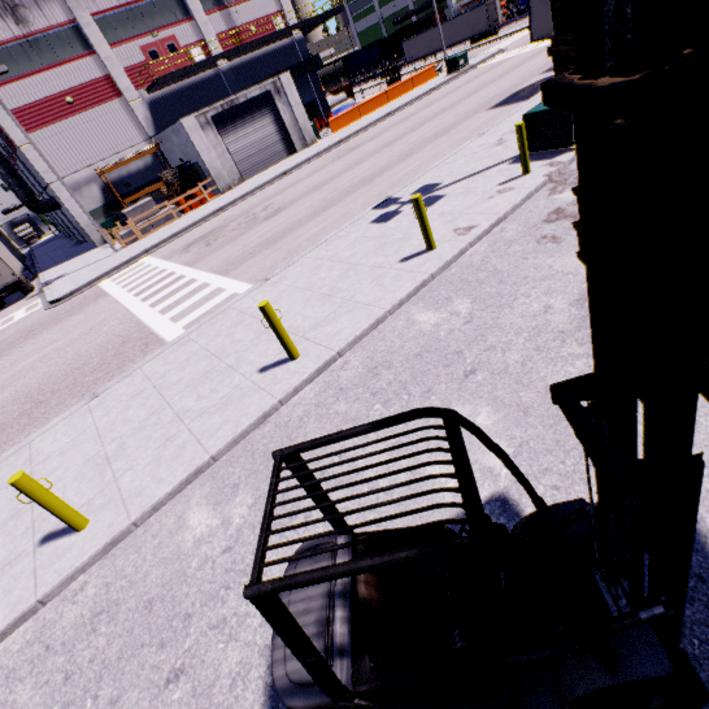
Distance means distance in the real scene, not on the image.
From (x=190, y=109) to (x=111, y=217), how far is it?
35.7ft

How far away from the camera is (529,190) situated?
31.2 ft

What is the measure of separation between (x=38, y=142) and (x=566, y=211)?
35487mm

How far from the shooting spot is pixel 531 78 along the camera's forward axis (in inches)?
849

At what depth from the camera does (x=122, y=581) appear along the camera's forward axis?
5238 millimetres

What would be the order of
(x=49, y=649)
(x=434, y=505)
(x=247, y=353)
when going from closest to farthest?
(x=434, y=505) → (x=49, y=649) → (x=247, y=353)

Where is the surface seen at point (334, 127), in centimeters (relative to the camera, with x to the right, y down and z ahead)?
(-151, -1798, 3336)

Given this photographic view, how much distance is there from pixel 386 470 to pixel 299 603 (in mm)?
2311

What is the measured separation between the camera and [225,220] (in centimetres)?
2296

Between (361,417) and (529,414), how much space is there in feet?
7.34

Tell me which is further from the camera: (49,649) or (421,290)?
(421,290)

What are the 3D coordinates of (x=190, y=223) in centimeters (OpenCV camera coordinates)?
(-949, -757, 2469)

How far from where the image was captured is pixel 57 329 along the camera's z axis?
17.8 m

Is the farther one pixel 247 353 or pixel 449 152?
pixel 449 152

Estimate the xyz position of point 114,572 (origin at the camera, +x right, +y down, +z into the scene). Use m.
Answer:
(-3.05, 2.79, 5.41)

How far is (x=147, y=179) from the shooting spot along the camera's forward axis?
111 ft

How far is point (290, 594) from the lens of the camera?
113 inches

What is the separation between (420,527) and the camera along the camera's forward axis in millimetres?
1751

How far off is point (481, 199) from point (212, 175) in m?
24.1

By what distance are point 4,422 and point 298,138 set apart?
2787cm

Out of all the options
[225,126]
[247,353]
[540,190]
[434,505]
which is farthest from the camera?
[225,126]

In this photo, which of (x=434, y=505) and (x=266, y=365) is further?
(x=266, y=365)

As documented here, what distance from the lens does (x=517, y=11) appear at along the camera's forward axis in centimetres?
6649
